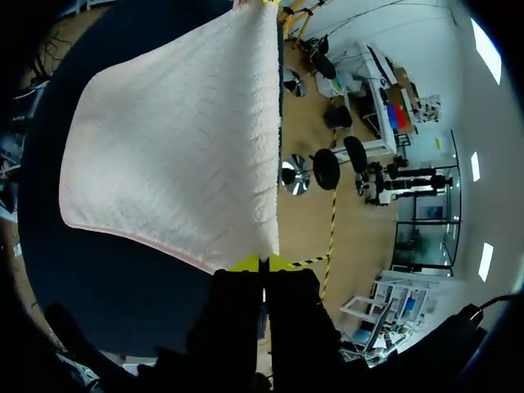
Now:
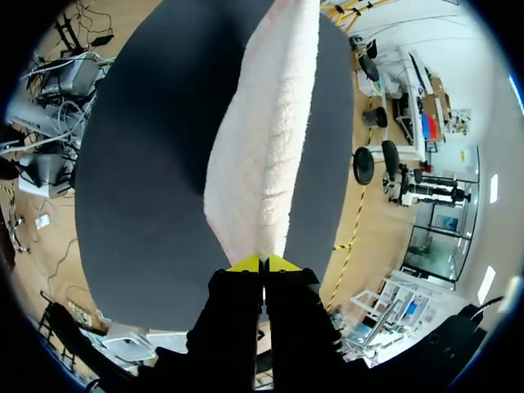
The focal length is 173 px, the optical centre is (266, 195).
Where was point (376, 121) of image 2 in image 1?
[339, 122]
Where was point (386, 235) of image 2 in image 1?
[368, 238]
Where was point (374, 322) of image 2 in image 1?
[372, 325]
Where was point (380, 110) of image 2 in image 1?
[342, 109]
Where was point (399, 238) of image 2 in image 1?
[384, 238]
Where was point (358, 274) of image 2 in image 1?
[343, 283]
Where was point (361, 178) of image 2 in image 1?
[325, 182]
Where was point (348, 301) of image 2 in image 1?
[338, 312]
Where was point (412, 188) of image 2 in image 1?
[388, 185]
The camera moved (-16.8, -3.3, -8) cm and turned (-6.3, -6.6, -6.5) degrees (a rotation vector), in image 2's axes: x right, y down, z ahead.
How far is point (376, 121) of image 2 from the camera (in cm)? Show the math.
Same point in image 1: (339, 122)
Lens distortion: too large to triangulate
Depth by eye ≈ 149.0 cm
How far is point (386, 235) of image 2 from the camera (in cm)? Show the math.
Same point in image 1: (368, 238)
Lens distortion: too large to triangulate
Depth by eye ≈ 224.2 cm
